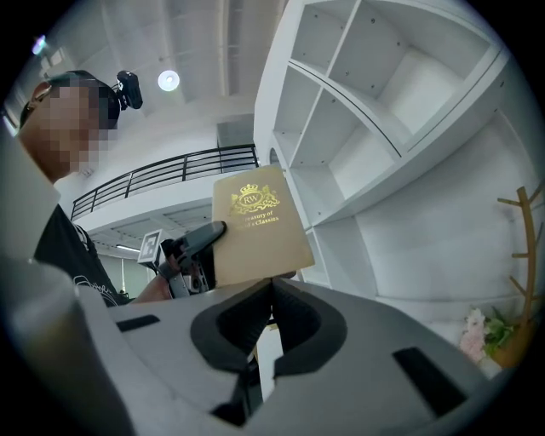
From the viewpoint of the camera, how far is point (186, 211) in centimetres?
247.5

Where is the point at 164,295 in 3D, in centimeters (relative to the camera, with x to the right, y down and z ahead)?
(-19.3, 14.2, 16.7)

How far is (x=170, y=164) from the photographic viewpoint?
7.496ft

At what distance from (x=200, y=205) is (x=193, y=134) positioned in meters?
2.317

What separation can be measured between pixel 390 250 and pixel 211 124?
4245 millimetres

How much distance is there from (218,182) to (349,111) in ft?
1.685

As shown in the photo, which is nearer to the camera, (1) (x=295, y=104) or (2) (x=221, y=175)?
(1) (x=295, y=104)

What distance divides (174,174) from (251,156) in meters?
1.710

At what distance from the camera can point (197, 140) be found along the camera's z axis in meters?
2.820

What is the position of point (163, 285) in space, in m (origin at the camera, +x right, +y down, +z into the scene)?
(-0.195, 0.123, 0.171)

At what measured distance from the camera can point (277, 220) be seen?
0.222m

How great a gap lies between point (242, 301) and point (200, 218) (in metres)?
3.392

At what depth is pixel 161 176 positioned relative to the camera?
7.176ft

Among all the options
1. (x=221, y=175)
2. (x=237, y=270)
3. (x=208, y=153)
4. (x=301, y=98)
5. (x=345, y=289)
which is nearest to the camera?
(x=237, y=270)

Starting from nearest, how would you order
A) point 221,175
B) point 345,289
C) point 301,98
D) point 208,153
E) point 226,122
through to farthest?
1. point 345,289
2. point 301,98
3. point 221,175
4. point 208,153
5. point 226,122

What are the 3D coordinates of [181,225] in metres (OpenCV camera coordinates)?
(-2.430, 0.234, 3.020)

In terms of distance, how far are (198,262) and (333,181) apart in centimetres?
67.7

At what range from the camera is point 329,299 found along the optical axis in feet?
0.228

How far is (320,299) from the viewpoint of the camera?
7.0 cm

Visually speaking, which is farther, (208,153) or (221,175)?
(208,153)

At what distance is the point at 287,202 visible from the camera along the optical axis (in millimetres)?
237

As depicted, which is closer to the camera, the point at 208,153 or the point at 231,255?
the point at 231,255

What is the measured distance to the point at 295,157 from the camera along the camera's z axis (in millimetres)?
558
